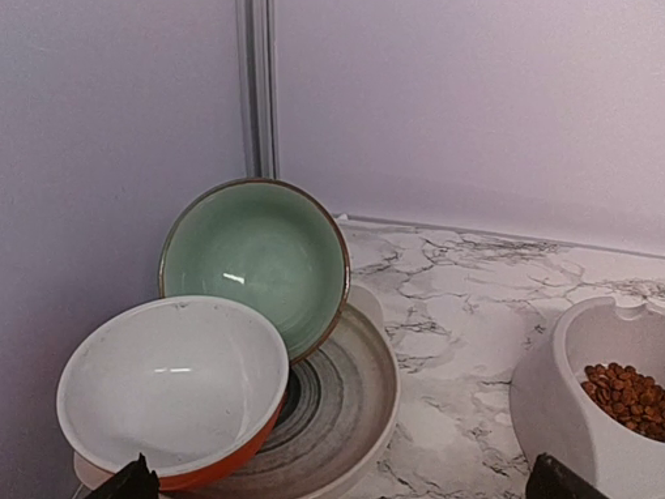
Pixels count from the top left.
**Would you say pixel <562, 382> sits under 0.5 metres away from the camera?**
Yes.

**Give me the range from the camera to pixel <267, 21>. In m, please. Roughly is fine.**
0.41 metres.

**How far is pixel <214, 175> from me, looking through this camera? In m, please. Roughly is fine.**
0.41 metres.

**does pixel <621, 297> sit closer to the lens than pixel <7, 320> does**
No.

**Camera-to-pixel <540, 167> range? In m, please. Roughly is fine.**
0.43 metres.

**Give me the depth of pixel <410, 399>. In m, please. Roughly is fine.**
0.26 metres.

